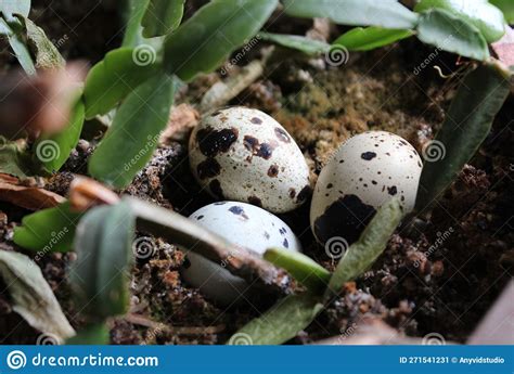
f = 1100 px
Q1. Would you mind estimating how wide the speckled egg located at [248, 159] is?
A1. 2.4 centimetres

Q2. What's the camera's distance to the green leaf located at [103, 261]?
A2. 22.7 centimetres

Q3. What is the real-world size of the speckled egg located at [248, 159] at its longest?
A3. 3.4 centimetres

